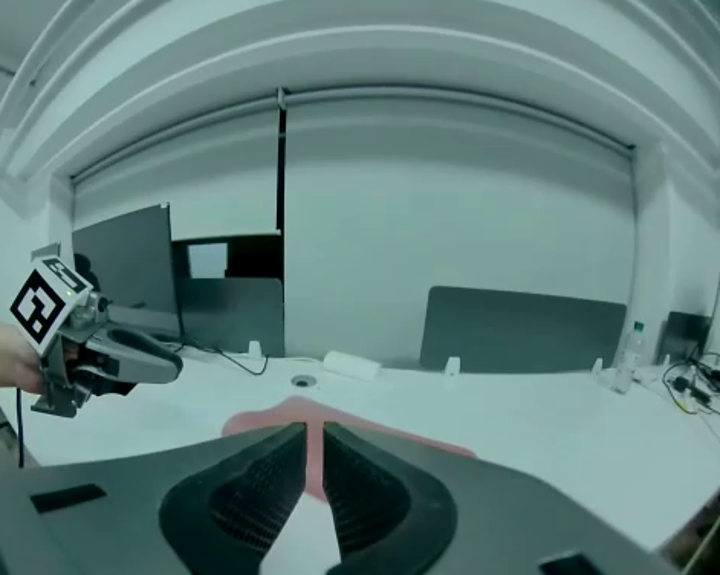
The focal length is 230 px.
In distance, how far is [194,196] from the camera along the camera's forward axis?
0.887 metres

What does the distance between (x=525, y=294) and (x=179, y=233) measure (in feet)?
4.593

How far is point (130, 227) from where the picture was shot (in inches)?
18.00

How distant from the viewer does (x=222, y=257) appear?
926 millimetres

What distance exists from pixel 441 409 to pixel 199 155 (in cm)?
136.3

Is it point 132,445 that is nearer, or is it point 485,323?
point 132,445

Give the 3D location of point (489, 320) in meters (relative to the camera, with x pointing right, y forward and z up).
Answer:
(0.368, 0.625, -0.086)

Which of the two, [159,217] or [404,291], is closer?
[159,217]

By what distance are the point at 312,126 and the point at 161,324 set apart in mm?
924

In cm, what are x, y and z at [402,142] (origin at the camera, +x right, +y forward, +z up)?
(18.0, 84.5, 56.0)

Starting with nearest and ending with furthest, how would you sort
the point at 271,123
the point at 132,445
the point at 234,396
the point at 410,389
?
the point at 132,445
the point at 234,396
the point at 410,389
the point at 271,123

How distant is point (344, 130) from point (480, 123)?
554 mm

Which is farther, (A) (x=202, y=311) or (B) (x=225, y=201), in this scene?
(B) (x=225, y=201)

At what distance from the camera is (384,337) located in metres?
0.924

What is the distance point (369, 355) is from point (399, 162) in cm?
77.1

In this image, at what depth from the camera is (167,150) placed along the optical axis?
85.8 centimetres

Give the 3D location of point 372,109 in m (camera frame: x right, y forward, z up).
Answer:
(0.074, 0.830, 0.717)

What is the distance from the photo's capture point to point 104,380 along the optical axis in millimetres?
147

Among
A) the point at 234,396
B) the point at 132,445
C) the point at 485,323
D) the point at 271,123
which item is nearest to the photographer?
the point at 132,445

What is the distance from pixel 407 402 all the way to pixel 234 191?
1026 millimetres

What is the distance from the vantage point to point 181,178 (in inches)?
34.54

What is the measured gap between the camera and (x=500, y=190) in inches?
33.64

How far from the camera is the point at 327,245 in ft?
2.925
